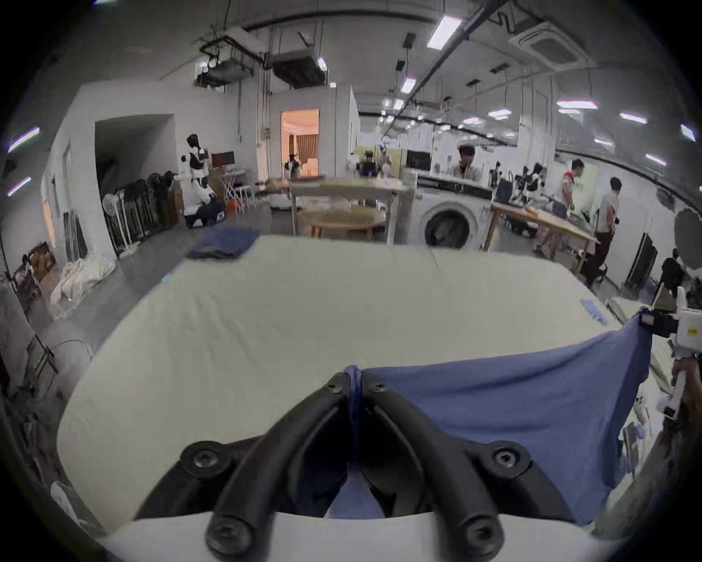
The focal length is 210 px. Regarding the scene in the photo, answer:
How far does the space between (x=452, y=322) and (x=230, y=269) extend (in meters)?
0.709

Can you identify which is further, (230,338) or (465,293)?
(465,293)

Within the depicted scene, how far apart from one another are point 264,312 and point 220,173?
15.956 feet

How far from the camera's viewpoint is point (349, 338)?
0.445m

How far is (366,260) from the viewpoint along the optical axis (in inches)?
29.79

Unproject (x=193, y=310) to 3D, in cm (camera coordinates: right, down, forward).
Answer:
(-42.8, 7.9, 45.8)

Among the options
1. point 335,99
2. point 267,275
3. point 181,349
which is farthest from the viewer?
point 335,99

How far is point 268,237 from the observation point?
2.888ft

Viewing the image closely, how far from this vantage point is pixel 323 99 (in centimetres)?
438.6

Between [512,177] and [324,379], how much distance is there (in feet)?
7.933

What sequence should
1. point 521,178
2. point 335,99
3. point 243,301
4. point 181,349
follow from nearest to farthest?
point 181,349, point 243,301, point 521,178, point 335,99

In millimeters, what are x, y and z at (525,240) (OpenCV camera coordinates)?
(3590, -846, 3262)

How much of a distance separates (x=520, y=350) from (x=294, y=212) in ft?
5.635

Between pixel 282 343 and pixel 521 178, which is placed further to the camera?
pixel 521 178

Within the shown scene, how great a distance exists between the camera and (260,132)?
174.96 inches

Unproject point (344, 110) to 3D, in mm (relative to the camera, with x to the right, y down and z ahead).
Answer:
(-180, -4848, 4603)

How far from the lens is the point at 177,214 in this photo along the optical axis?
323.9 centimetres

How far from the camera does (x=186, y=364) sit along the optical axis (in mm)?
327

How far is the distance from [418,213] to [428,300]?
3.102ft

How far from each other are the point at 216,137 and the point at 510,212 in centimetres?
608.6

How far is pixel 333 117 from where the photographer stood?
4.701 meters

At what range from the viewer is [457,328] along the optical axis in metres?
0.479

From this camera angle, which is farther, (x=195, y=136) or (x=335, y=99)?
(x=335, y=99)
